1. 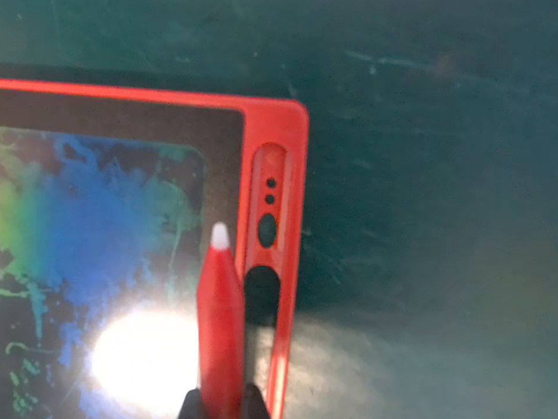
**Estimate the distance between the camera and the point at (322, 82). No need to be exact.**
95 mm

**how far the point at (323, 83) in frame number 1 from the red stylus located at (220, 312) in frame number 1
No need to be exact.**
54 mm

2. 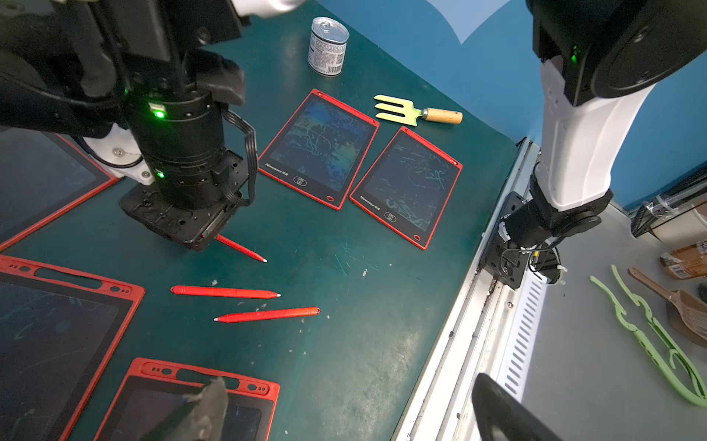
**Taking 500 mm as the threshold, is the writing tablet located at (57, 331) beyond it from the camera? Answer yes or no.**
no

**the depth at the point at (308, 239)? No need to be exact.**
338 mm

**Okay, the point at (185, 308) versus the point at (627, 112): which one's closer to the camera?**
the point at (627, 112)

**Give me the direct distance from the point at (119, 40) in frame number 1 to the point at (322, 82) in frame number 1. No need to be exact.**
52 mm

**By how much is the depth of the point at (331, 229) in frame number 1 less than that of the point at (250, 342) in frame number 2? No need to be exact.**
165 mm

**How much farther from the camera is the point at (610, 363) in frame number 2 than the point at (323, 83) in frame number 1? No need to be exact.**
288 mm

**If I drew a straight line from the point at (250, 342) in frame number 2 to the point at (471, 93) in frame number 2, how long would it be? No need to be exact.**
669 mm

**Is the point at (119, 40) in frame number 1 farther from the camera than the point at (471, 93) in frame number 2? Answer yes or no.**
no

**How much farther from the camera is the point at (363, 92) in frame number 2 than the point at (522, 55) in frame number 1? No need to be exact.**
420 mm

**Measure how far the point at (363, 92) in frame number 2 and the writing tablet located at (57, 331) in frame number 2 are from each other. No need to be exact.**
553 mm

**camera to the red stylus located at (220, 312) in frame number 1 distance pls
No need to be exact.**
81 mm

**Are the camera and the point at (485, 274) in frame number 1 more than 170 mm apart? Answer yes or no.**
no

